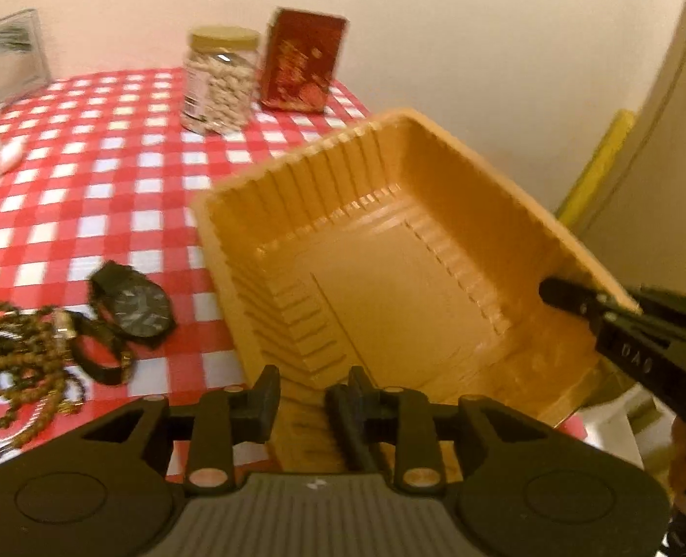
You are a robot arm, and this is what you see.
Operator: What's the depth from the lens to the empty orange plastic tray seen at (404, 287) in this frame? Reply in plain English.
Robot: From the viewpoint of this photo, the empty orange plastic tray seen at (404, 287) is 0.279 m away.
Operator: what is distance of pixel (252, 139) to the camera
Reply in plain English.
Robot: The depth of pixel (252, 139) is 0.443 m.
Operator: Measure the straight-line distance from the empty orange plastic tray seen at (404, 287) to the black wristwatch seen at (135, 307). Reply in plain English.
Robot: Measured point to point, the empty orange plastic tray seen at (404, 287) and the black wristwatch seen at (135, 307) are 0.196 m apart.
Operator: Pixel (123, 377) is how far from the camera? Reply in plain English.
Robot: From where the picture was taken, pixel (123, 377) is about 0.189 m away.
